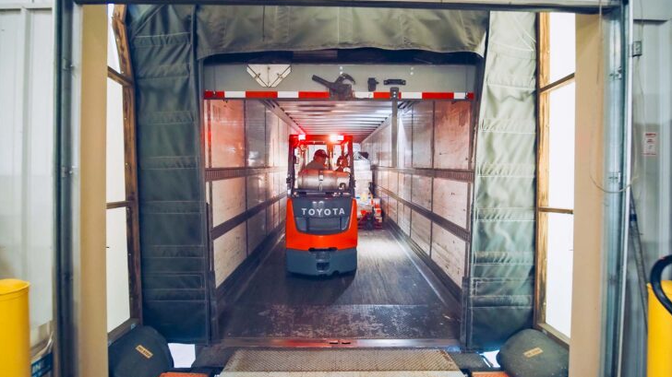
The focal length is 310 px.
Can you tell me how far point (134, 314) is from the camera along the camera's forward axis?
3.51 meters

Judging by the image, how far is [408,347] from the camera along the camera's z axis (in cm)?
360

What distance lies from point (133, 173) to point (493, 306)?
4.35m

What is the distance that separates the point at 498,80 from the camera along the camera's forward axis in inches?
132

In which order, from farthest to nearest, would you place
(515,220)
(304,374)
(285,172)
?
1. (285,172)
2. (515,220)
3. (304,374)

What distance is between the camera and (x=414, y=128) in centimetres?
704

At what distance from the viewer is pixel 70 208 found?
6.46 feet

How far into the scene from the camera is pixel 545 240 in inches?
137

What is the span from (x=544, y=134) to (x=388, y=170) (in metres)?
7.32

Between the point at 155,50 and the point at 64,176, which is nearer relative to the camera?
the point at 64,176

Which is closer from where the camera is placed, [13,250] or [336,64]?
[13,250]

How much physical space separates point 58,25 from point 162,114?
152cm

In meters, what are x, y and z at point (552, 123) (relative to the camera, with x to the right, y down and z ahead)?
(2.39, -0.71, 3.34)

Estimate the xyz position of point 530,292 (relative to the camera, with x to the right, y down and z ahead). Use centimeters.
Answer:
(228, 122, 358)

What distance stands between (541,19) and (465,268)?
290 centimetres

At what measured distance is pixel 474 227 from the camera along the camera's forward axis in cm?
348

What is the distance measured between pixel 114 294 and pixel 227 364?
4.53 ft

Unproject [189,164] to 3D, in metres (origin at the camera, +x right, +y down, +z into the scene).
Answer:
(-1.63, -0.27, 3.40)

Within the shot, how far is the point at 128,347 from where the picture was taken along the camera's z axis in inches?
119

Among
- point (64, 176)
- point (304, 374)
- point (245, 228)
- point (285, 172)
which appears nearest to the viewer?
point (64, 176)

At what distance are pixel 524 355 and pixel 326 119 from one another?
7629 mm

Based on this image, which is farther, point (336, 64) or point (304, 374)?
point (336, 64)

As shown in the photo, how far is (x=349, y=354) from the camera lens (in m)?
3.34
